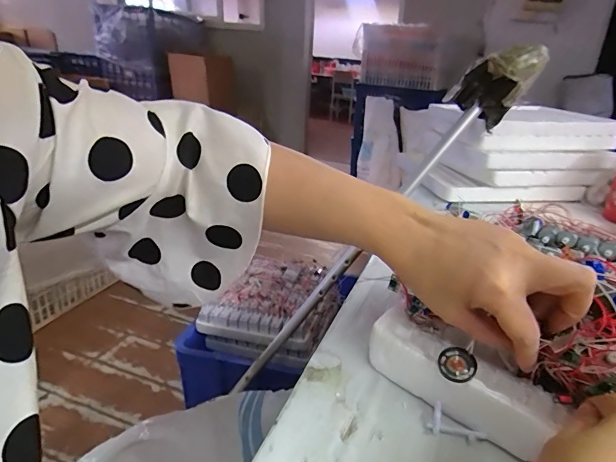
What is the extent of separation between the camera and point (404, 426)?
0.282 m

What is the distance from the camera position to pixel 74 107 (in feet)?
0.908

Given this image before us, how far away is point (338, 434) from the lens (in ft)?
0.899

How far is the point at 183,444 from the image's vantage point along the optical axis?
61.3 cm

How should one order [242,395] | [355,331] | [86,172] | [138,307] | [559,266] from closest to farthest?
[559,266]
[86,172]
[355,331]
[242,395]
[138,307]

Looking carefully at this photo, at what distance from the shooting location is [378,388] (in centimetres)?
31.3

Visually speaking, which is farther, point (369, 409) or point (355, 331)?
point (355, 331)

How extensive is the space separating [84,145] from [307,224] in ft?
0.540

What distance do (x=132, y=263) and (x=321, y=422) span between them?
23.6cm

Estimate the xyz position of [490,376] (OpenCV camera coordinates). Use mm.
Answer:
(133, 106, 284)

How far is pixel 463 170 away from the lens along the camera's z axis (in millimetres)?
821

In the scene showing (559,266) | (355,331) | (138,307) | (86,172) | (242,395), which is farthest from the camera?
(138,307)

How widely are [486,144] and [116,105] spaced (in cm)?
67.1

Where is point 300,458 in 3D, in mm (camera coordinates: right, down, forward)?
(-4, 145, 258)

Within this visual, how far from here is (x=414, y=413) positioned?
0.966 feet

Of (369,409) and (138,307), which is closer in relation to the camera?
(369,409)

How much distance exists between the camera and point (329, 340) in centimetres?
36.1

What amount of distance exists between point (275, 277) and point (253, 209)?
79.9 centimetres

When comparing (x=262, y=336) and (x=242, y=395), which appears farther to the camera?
(x=262, y=336)

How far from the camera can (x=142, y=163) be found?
12.59 inches

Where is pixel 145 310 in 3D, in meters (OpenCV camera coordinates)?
(-0.629, 0.312, 1.636)

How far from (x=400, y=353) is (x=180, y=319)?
143.8 centimetres

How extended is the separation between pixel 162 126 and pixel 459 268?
25.4 cm
